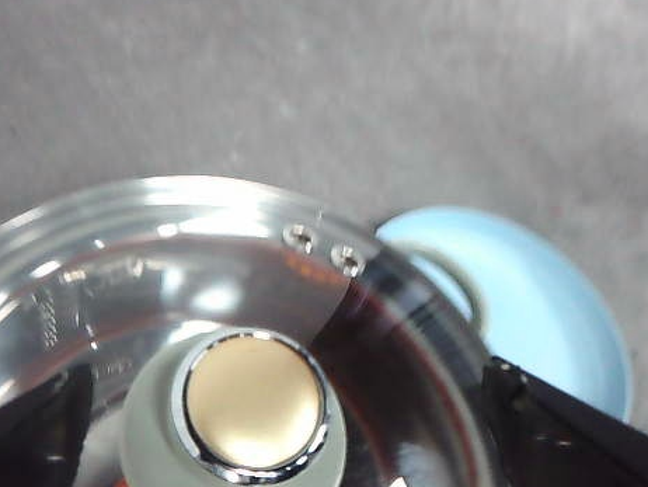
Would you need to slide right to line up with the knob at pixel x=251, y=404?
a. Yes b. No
b. No
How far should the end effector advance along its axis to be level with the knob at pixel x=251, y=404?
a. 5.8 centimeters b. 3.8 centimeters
b. 3.8 centimeters
